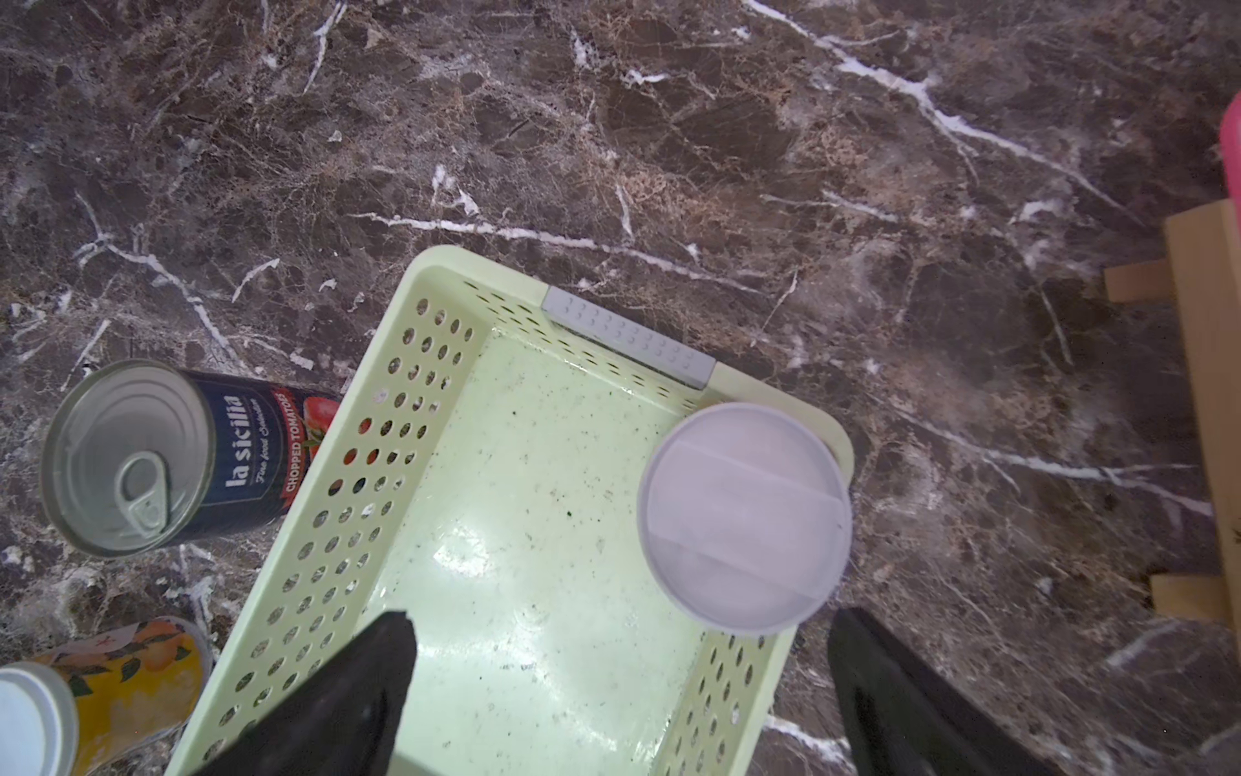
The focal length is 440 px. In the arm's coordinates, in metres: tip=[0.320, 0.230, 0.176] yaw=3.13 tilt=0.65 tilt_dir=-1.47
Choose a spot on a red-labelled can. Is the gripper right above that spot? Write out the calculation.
Red-labelled can: at (233, 453)
Spot straight below the gripper: (642, 536)
Error right in the picture: about -0.167 m
Error up in the picture: about 0.040 m
Picture right, in the arm's axes = (cos(yaw), sin(yaw)) = (cos(3.13), sin(3.13)) = (-1.000, 0.012)
Picture up, in the arm's axes = (-sin(yaw), cos(yaw)) = (-0.012, -1.000)
Move = error right * picture right + error up * picture up = -0.167 * (-1.000, 0.012) + 0.040 * (-0.012, -1.000) = (0.167, -0.042) m
New position = tip + move = (0.320, 0.230) + (0.167, -0.042) = (0.487, 0.188) m
Distance to move = sqrt(0.167^2 + (-0.042)^2) = 0.172 m
Lined up (within 0.02 m)? 0.172 >= 0.02, so no
